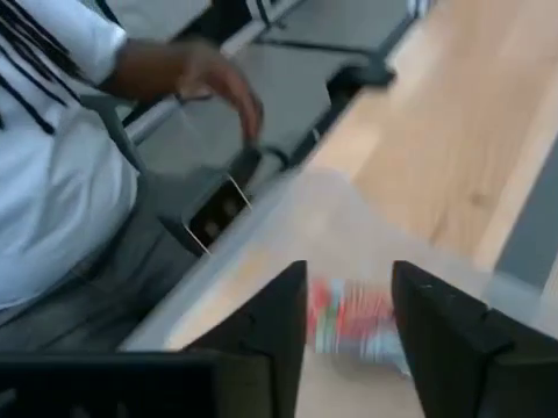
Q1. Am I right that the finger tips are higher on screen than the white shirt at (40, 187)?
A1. No.

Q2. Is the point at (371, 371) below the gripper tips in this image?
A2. Yes.

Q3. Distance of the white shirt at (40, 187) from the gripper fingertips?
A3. 17 inches from the fingertips.

